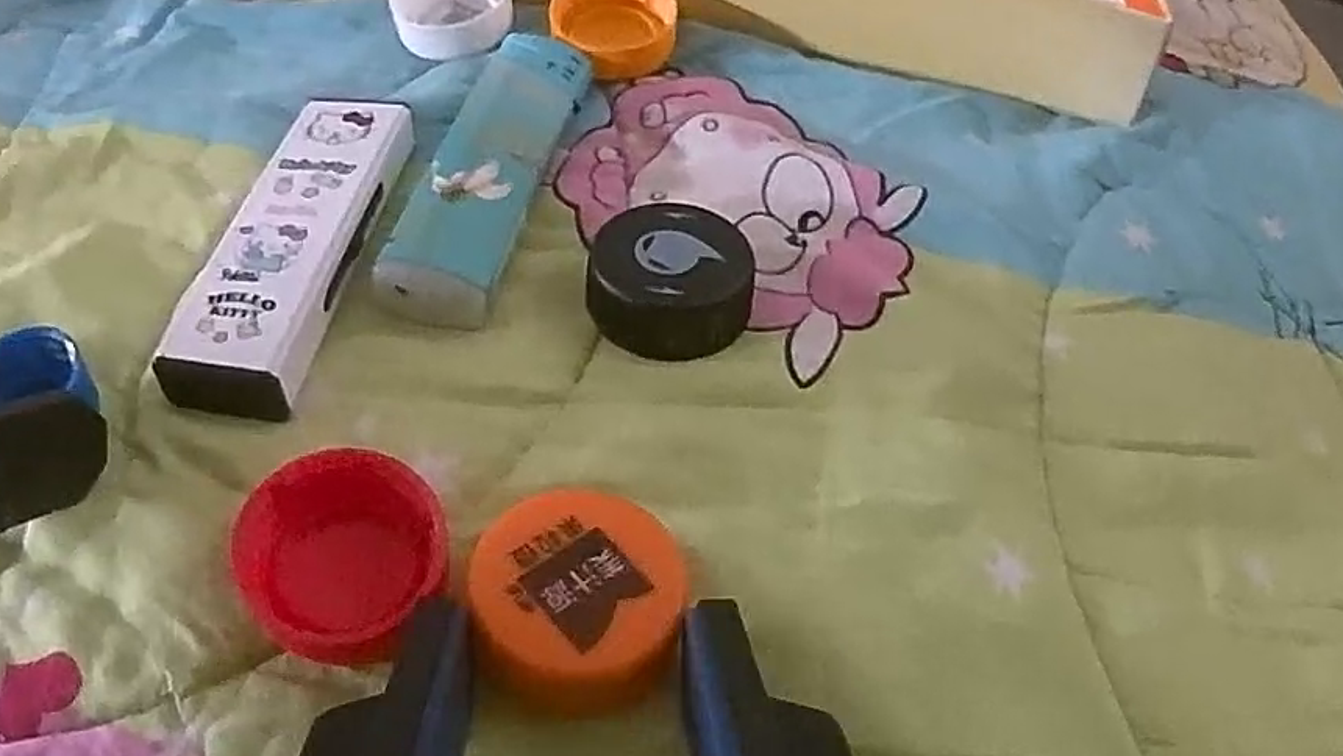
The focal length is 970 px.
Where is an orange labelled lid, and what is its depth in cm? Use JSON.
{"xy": [580, 594], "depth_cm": 12.2}
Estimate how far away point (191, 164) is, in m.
0.201
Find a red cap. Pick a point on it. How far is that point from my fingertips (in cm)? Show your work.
Where the fingertips would meet: at (591, 641), depth ≈ 12.9 cm
Red cap: at (339, 552), depth ≈ 13.6 cm
Ahead = object depth - fingertip depth = 13.6 - 12.9 = 0.7 cm
Right of the fingertips ≈ -3.7 cm
Down from the fingertips ≈ -1.1 cm
Distance = √(ahead² + right² + down²) = √(0.7² + (-3.7)² + (-1.1)²) = 3.9 cm
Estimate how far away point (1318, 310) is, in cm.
17.7
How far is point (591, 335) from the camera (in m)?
0.169
